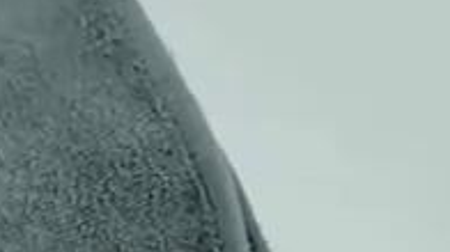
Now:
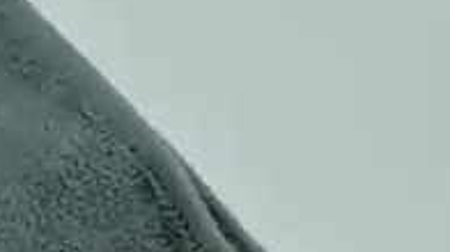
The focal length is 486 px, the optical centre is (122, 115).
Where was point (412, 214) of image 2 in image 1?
[446, 92]
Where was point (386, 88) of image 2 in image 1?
out of view
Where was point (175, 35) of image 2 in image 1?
out of view
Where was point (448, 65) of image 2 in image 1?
out of view
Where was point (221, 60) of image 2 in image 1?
out of view
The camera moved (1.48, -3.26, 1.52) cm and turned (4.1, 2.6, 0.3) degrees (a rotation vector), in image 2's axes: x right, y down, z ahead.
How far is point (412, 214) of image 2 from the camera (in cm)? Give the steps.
Same point in image 1: (446, 92)
Lens distortion: too large to triangulate
Estimated depth ≈ 14.4 cm
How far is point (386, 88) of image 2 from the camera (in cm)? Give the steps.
Same point in image 1: out of view, so can't triangulate
Estimated depth ≈ 16.1 cm
